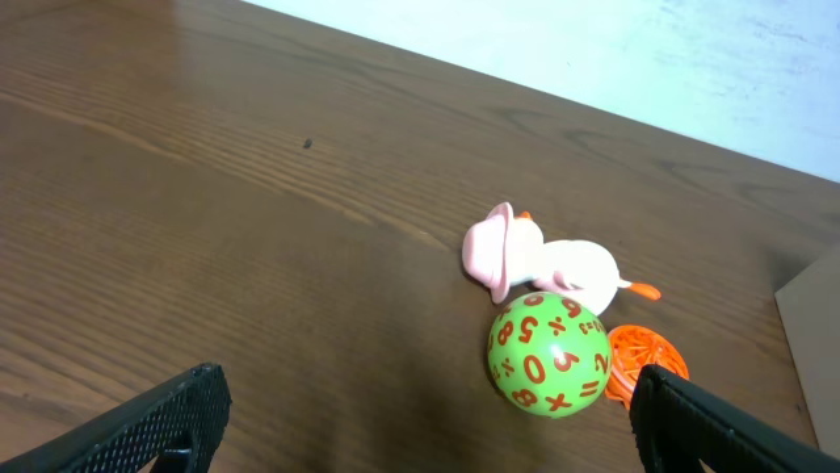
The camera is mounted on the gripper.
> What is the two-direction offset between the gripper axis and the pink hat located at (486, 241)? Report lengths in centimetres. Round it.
4 centimetres right / 6 centimetres down
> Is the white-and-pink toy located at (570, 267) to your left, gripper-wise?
No
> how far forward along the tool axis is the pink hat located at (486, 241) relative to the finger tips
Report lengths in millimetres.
Around 184 millimetres
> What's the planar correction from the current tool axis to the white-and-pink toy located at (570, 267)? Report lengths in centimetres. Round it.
10 centimetres right / 7 centimetres down
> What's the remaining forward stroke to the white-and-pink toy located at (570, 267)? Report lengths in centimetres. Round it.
Around 17 centimetres
